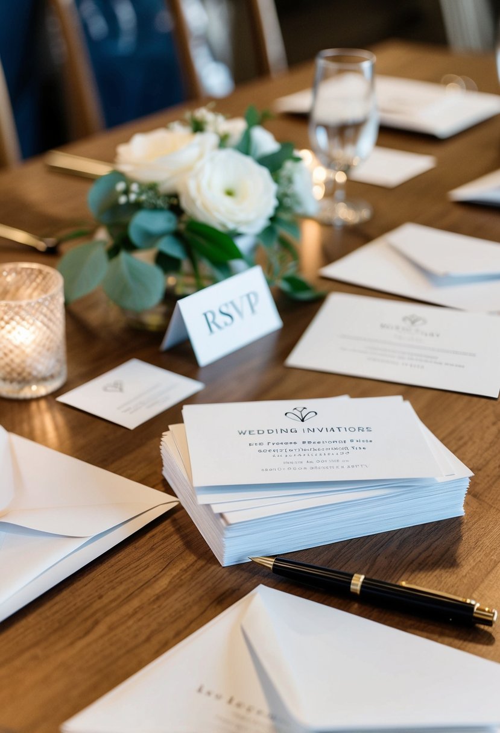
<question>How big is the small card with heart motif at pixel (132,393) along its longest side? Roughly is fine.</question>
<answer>93 millimeters</answer>
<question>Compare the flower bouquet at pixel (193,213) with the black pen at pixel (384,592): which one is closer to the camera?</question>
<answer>the black pen</answer>
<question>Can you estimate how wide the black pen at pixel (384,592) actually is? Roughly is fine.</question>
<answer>11 millimeters</answer>
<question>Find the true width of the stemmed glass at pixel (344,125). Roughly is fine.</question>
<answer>56 millimeters</answer>
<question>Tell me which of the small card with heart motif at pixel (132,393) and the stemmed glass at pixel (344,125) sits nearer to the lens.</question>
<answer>the small card with heart motif</answer>
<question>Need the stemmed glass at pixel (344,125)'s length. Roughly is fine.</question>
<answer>146 millimeters</answer>
